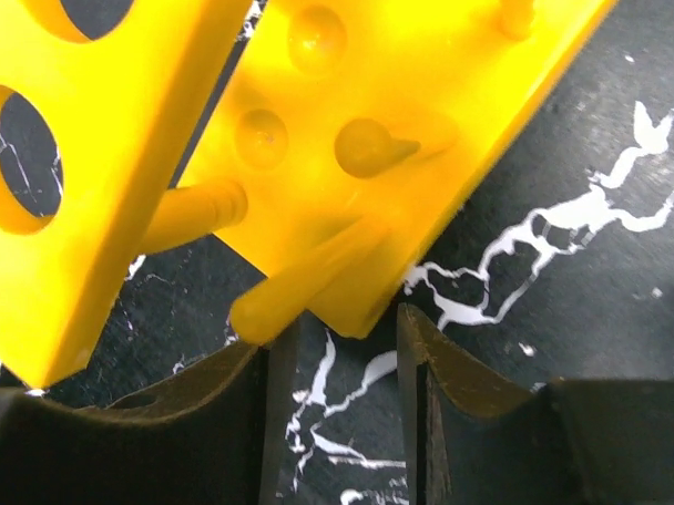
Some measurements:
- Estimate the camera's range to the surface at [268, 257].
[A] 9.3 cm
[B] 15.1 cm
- [B] 15.1 cm
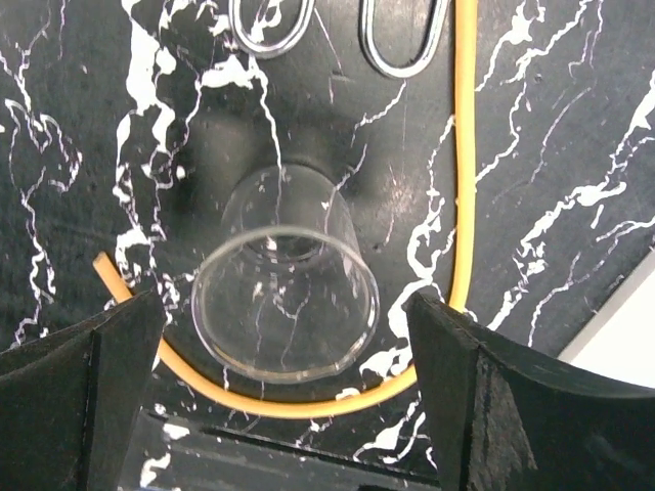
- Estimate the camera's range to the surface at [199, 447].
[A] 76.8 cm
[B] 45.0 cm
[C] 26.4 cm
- [C] 26.4 cm
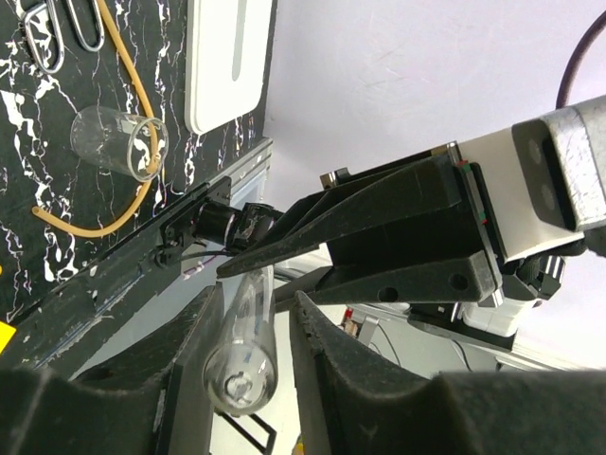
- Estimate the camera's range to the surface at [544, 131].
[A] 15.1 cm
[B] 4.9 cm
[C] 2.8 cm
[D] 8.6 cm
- [A] 15.1 cm
